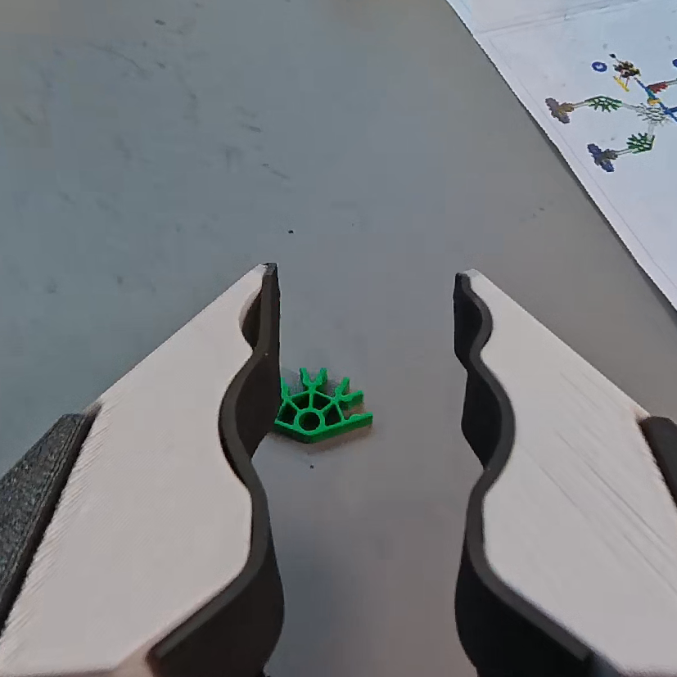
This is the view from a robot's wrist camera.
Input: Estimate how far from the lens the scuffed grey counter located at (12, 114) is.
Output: around 27.7 cm
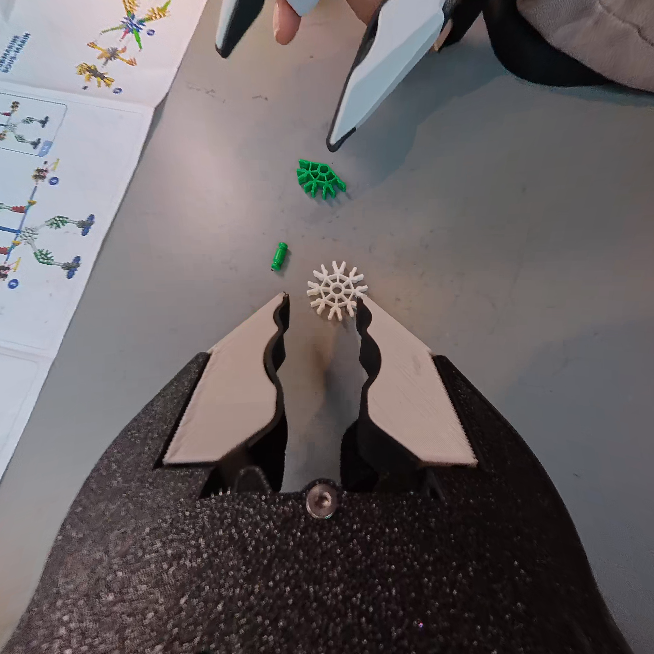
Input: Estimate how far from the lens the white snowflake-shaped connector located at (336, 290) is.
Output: around 18.0 cm
